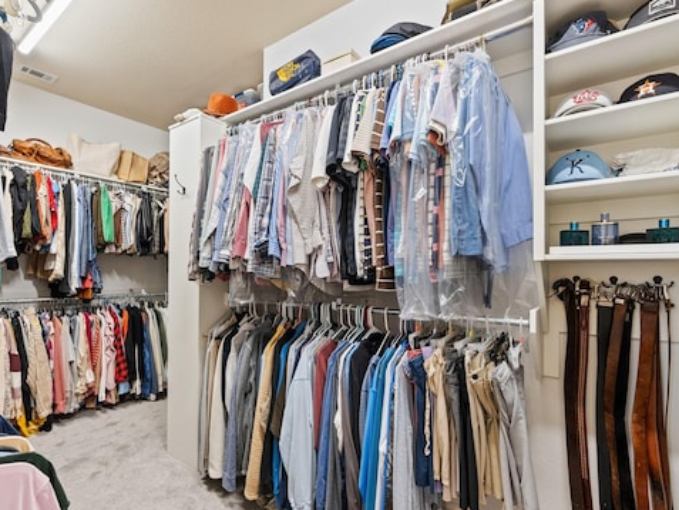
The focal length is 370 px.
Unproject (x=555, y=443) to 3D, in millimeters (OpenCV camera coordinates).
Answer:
(887, 786, 1574)

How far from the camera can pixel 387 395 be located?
1.40 m

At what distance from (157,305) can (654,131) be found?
3.83 metres

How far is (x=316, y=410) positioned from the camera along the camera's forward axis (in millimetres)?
1573

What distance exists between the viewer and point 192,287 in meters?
2.19

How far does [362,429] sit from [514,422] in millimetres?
547

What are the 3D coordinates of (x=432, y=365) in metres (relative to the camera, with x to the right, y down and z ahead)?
(0.33, 0.40, 1.35)

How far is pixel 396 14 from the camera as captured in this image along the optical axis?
2098mm

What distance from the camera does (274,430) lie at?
164 centimetres

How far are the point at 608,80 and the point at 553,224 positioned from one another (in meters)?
0.56

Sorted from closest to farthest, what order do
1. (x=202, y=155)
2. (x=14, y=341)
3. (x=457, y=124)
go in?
(x=457, y=124) < (x=202, y=155) < (x=14, y=341)

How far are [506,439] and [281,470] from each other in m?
0.99

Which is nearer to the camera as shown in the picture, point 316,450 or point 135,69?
point 316,450

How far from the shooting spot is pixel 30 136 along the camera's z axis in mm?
3219

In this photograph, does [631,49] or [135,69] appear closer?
[631,49]

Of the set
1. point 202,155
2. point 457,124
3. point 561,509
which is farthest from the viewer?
point 202,155

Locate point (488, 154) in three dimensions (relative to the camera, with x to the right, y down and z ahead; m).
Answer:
(0.48, -0.32, 1.26)

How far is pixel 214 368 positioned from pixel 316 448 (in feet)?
2.54

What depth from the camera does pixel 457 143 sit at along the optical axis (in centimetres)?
127

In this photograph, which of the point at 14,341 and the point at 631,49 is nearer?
the point at 631,49

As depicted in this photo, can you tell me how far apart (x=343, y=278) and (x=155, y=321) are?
2707 millimetres

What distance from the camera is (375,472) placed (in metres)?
1.41

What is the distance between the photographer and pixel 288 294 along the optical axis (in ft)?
6.59
